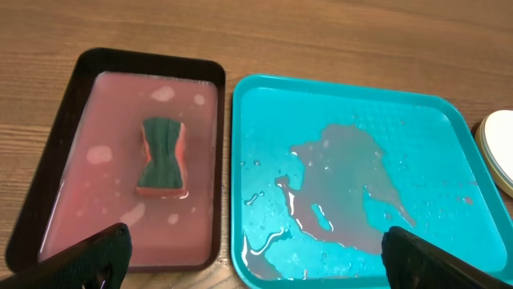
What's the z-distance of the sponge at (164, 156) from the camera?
30.1 cm.
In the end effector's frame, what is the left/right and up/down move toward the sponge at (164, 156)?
Left 10.7 cm; down 7.2 cm.
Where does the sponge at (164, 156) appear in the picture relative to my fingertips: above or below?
Above.
